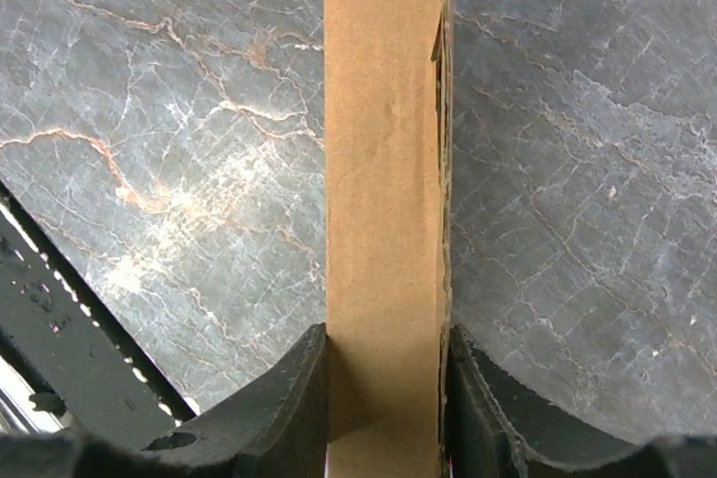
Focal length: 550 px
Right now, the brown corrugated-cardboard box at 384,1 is 8.3 cm from the gripper tips.
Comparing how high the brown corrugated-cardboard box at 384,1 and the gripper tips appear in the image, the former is higher.
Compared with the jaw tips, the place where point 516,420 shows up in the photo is lower.
